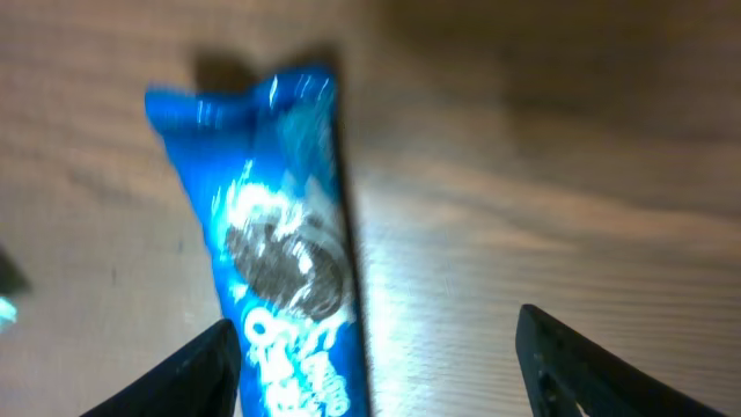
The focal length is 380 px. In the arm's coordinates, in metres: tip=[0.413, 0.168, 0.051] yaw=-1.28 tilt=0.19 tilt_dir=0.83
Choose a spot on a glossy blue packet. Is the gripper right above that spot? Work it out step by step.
Glossy blue packet: pixel (248, 140)
Where the gripper would land: (382, 254)
Gap right in the image ≈ -0.042 m
Gap up in the image ≈ 0.047 m
Image right, in the arm's axes = (cos(yaw), sin(yaw)) = (cos(-1.28), sin(-1.28)) = (0.287, -0.958)
Image up, in the arm's axes = (-sin(yaw), cos(yaw)) = (0.958, 0.287)
Move = gap right × image right + gap up × image up = -0.042 × (0.287, -0.958) + 0.047 × (0.958, 0.287) = (0.033, 0.054) m
Goal = tip + move = (0.413, 0.168) + (0.033, 0.054) = (0.446, 0.222) m
Distance to move = √(0.033² + 0.054²) = 0.063 m
Lined up (within 0.02 m)? 0.063 ≥ 0.02, so no
